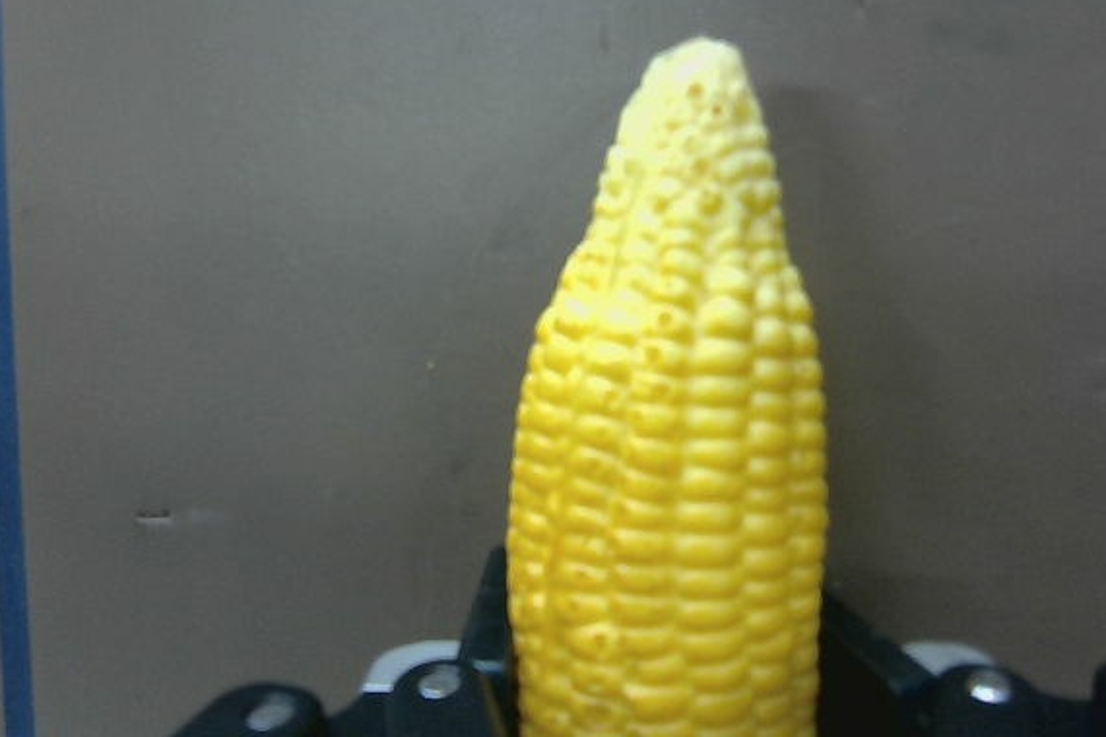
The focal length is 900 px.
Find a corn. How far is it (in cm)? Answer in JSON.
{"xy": [670, 493], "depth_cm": 10.4}
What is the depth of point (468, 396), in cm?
16.1
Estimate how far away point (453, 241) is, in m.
0.159
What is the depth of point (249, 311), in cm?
17.6
